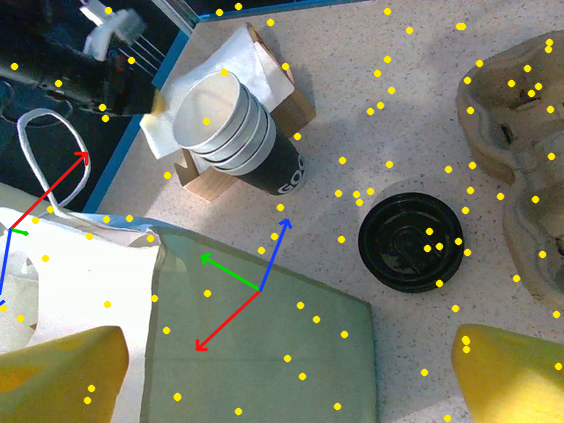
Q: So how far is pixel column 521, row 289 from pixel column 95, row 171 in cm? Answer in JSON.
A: {"result_cm": 79.5}
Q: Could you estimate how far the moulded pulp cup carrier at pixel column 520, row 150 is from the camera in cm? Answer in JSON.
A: {"result_cm": 25.4}
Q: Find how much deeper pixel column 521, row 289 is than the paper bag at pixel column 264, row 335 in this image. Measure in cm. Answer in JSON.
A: {"result_cm": 10.2}
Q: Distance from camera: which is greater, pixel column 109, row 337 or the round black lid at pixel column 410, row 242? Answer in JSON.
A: {"result": "round black lid at pixel column 410, row 242"}
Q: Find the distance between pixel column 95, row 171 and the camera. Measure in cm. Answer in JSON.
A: {"result_cm": 76.2}
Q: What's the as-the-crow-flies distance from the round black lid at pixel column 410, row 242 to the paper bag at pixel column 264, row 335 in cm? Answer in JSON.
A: {"result_cm": 19.5}
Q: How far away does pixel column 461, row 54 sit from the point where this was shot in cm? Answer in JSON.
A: {"result_cm": 39.2}
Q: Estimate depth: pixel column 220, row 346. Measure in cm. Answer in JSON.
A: {"result_cm": 15.2}
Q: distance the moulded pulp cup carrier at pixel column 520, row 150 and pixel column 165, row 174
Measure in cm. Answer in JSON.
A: {"result_cm": 53.7}
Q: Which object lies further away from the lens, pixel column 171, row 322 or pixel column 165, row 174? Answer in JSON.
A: {"result": "pixel column 165, row 174"}
